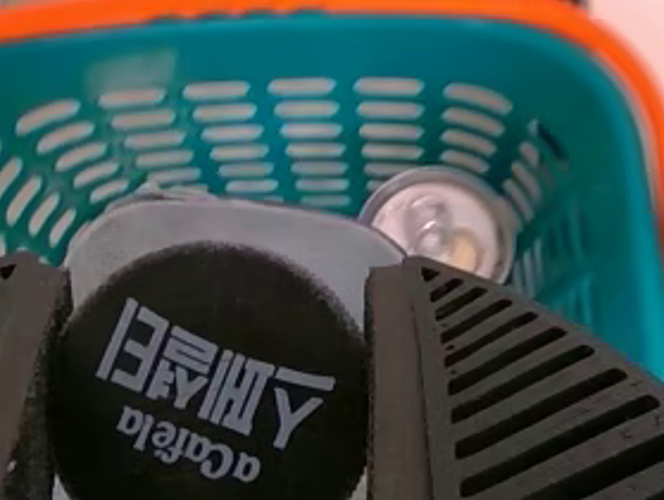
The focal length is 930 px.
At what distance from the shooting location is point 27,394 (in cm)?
9.3

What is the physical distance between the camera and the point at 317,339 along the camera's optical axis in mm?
109

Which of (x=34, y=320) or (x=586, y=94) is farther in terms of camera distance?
(x=586, y=94)

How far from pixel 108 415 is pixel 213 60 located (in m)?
0.250

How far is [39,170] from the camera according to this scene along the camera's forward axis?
384 mm

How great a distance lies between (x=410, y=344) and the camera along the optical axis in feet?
0.341

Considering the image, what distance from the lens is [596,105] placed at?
11.39 inches

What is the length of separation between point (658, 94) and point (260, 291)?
0.208 m

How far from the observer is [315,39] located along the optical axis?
32.7 cm

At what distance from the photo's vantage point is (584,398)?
0.096m

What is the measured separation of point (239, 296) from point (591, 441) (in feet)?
0.140

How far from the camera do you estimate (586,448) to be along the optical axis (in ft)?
0.288

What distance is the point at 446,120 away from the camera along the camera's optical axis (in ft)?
1.213

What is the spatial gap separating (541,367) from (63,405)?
0.054 meters

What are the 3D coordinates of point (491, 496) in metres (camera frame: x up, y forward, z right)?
(-0.021, 0.082, 0.014)

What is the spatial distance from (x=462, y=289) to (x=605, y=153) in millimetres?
192

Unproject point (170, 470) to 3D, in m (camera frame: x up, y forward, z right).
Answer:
(-0.025, 0.107, -0.019)

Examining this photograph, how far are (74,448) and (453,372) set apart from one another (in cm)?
4.4

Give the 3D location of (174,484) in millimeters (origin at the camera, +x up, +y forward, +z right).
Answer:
(-27, 107, -18)
